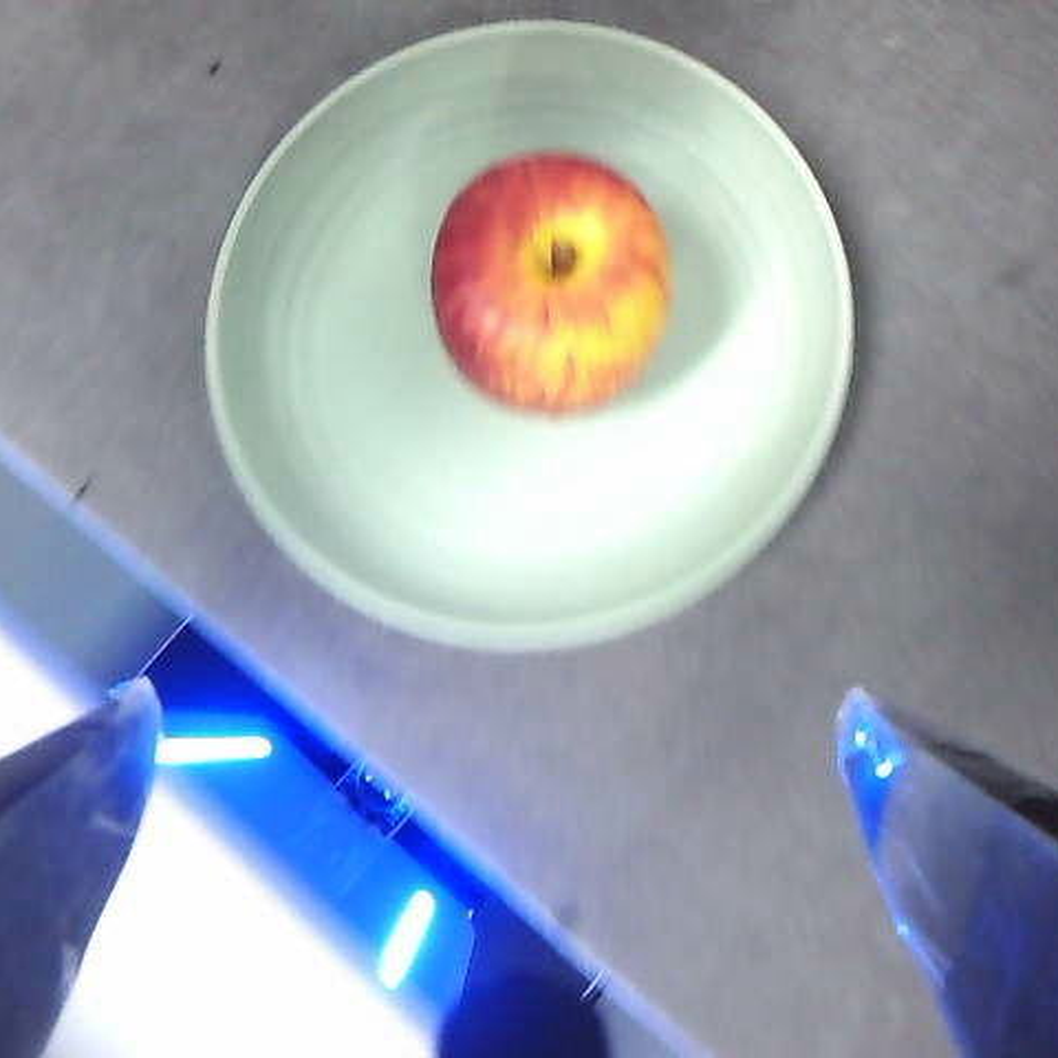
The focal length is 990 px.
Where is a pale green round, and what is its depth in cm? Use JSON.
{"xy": [338, 486], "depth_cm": 33.1}
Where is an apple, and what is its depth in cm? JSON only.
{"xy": [554, 283], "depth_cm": 26.4}
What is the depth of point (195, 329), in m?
0.347
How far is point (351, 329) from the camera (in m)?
0.341
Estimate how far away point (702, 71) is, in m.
0.314
